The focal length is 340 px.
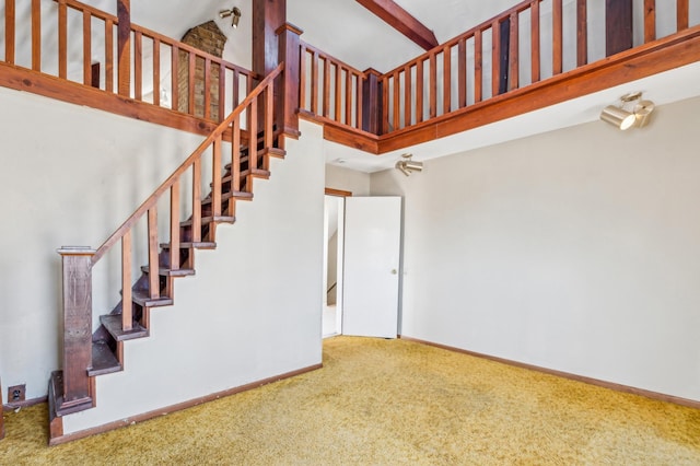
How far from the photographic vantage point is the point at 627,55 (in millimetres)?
2256

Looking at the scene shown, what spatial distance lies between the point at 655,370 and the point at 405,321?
2.44 metres

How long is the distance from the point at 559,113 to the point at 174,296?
3.38 meters

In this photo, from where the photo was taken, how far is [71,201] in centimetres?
262

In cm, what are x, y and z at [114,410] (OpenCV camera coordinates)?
(-151, 114, 218)

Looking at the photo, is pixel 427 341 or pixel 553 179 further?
pixel 427 341

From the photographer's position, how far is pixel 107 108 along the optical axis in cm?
272

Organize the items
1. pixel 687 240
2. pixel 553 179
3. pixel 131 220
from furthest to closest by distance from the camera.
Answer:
pixel 553 179
pixel 687 240
pixel 131 220

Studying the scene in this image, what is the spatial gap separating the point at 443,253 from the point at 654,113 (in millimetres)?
2250

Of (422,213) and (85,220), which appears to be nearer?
(85,220)

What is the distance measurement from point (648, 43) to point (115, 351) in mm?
4142

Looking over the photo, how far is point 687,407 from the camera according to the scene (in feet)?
8.50

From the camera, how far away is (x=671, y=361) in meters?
2.69

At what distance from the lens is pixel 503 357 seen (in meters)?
3.57

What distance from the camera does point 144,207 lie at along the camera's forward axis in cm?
225

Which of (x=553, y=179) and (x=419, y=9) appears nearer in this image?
(x=553, y=179)

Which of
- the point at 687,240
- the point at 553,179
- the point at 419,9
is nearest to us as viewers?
the point at 687,240

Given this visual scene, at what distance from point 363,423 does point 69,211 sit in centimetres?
269

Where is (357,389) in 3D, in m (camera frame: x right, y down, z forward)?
(0.06, 1.30, 2.82)

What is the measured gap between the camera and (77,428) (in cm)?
206

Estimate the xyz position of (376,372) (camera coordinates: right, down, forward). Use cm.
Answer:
(25, 132, 322)

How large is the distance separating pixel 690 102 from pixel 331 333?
4207 millimetres

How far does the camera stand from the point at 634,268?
9.36 ft
